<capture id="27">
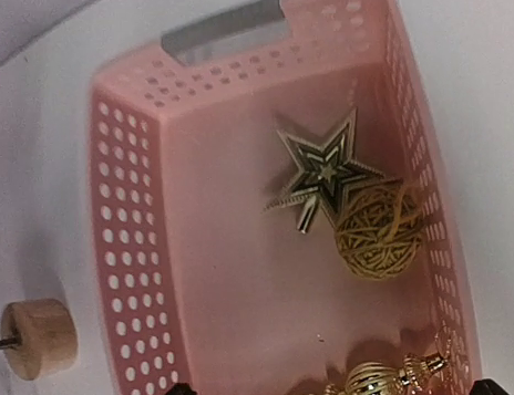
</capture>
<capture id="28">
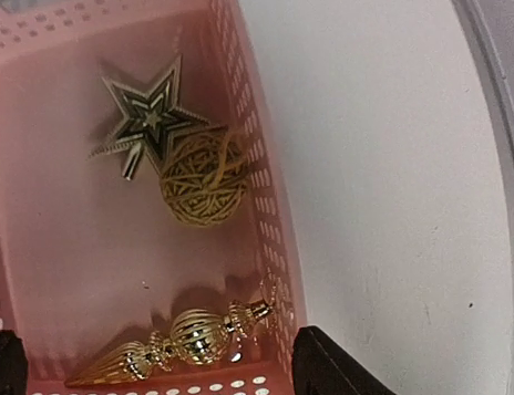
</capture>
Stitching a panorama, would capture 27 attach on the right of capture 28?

no

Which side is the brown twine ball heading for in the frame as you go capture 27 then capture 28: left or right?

left

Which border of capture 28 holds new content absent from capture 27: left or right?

right

